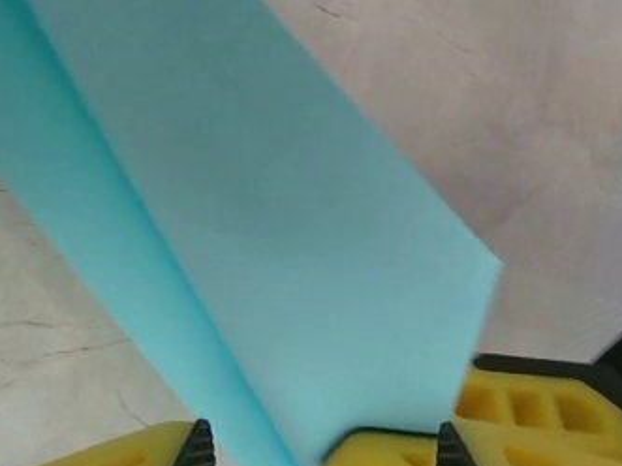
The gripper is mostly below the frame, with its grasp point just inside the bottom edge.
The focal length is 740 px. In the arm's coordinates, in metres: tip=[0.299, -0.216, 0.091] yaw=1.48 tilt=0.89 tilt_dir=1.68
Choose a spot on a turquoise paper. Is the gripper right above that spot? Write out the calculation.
Turquoise paper: pixel (277, 258)
Going straight down, the gripper lands at: (18, 296)
Error right in the picture ≈ 0.025 m
Error up in the picture ≈ 0.011 m
Picture right, in the arm's axes = (cos(yaw), sin(yaw)) = (cos(1.48), sin(1.48)) = (0.091, 0.996)
Picture up, in the arm's axes = (-sin(yaw), cos(yaw)) = (-0.996, 0.091)
Move = error right · picture right + error up · picture up = 0.025 · (0.091, 0.996) + 0.011 · (-0.996, 0.091) = (-0.009, 0.026) m
Goal = tip + move = (0.299, -0.216) + (-0.009, 0.026) = (0.290, -0.190) m
Length of the move = √((-0.009)² + 0.026²) = 0.028 m
Lined up (within 0.02 m)? 0.028 ≥ 0.02, so no
